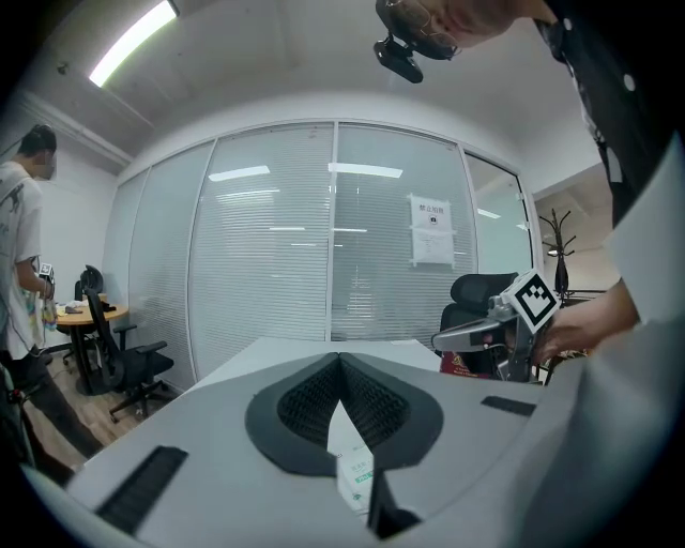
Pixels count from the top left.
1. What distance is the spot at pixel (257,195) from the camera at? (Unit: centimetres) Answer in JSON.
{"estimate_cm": 99.8}
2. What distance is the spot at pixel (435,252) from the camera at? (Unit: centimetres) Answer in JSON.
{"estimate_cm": 99.7}
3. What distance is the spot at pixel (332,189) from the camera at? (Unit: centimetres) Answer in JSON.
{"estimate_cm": 99.8}
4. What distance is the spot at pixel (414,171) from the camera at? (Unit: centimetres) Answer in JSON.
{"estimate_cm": 102.8}
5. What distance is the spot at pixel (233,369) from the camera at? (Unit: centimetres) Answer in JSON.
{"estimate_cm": 54.3}
